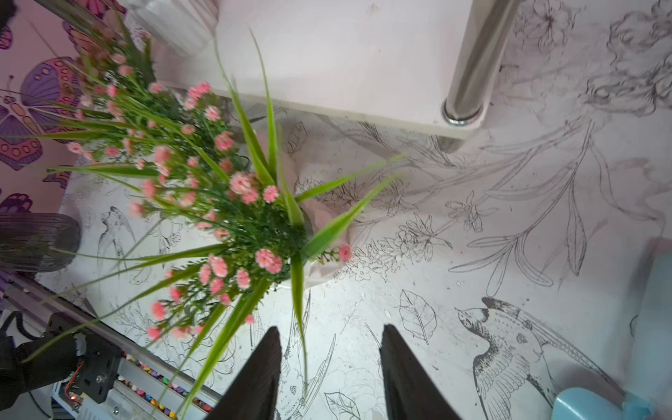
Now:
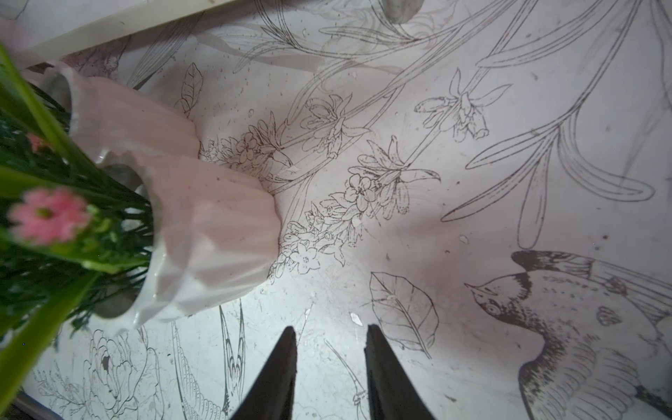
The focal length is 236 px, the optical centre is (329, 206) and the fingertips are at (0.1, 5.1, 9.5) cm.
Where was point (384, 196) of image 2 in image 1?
[418, 248]
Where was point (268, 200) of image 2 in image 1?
[344, 230]
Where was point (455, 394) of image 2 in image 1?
[438, 366]
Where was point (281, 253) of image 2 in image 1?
[345, 264]
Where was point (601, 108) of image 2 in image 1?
[538, 236]
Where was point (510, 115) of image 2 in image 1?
[495, 224]
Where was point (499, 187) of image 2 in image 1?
[482, 261]
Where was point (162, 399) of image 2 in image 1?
[235, 342]
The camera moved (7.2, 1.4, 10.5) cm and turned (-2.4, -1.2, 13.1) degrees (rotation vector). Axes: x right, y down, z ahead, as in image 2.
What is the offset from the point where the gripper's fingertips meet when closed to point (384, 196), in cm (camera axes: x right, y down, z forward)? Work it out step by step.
In image 1: (418, 248)
Lens distortion: small
Without the rotation = (418, 248) rotated by (2.4, 1.2, -13.1) degrees = (429, 216)
Disparity in x = 429 − 384 = 45 px
Pixels from centre = 429 − 329 = 100 px
Depth = (focal length × move right − pixels from centre × move ahead) ÷ disparity = (236 × 7.2 − 100 × 10.5) ÷ 45 = (1699.2 − 1050) ÷ 45 = 649.2 ÷ 45 = 14.4 cm
Right of the camera = (x − centre x) × depth ÷ focal length = (384 − 329) × 14.4 ÷ 236 = 3.4 cm
Down from the camera = (y − centre y) × depth ÷ focal length = (196 − 206) × 14.4 ÷ 236 = -0.6 cm
From the fingertips = (right, down, depth) − fingertips = (3.4, -0.6, 14.4) − (0.1, 5.1, 9.5) = (3.3, -5.7, 4.9) cm
Is that point where the fingertips would close? no
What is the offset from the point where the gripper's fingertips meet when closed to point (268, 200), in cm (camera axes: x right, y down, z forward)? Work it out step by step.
In image 1: (344, 230)
Lens distortion: small
Without the rotation = (344, 230) rotated by (2.4, 1.2, -13.1) degrees = (353, 216)
Disparity in x = 353 − 268 = 85 px
Pixels from centre = 353 − 329 = 24 px
Depth = (focal length × move right − pixels from centre × move ahead) ÷ disparity = (236 × 7.2 − 24 × 10.5) ÷ 85 = (1699.2 − 252) ÷ 85 = 1447.2 ÷ 85 = 17.0 cm
Right of the camera = (x − centre x) × depth ÷ focal length = (268 − 329) × 17.0 ÷ 236 = -4.4 cm
Down from the camera = (y − centre y) × depth ÷ focal length = (200 − 206) × 17.0 ÷ 236 = -0.4 cm
From the fingertips = (right, down, depth) − fingertips = (-4.4, -0.4, 17.0) − (0.1, 5.1, 9.5) = (-4.5, -5.5, 7.5) cm
Is that point where the fingertips would close? no
